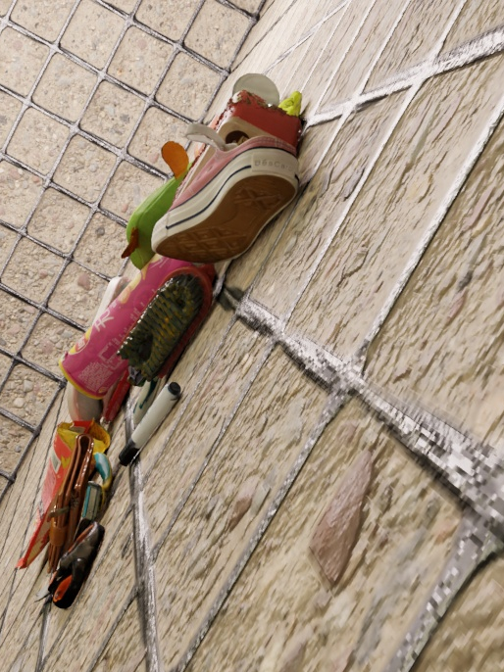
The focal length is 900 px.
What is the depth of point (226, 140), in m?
0.939
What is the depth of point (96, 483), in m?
0.996
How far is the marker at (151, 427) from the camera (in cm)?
90.5
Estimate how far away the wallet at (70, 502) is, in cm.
102.4
